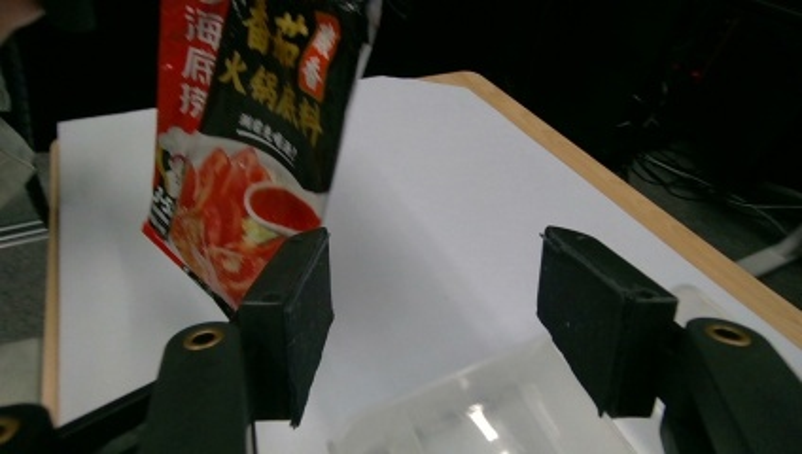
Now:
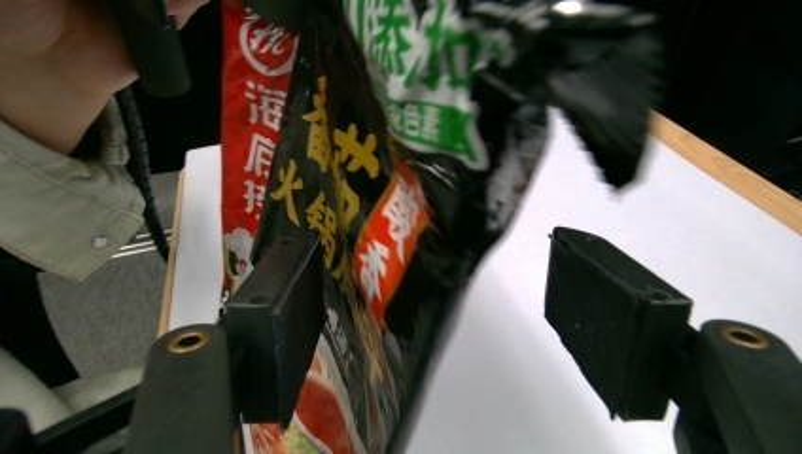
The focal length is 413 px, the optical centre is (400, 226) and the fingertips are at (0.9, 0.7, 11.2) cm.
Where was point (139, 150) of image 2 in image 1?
[20, 107]
